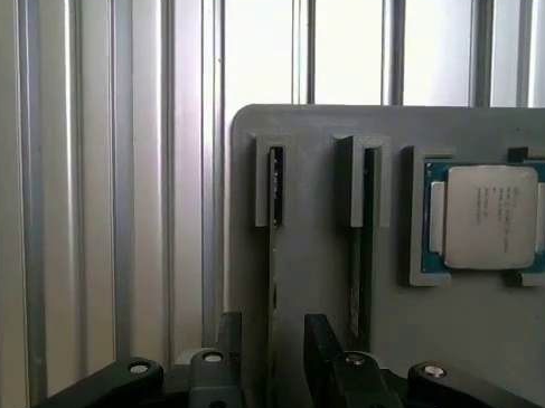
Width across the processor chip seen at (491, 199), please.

3.8 cm.

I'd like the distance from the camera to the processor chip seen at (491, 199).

17.6 cm.

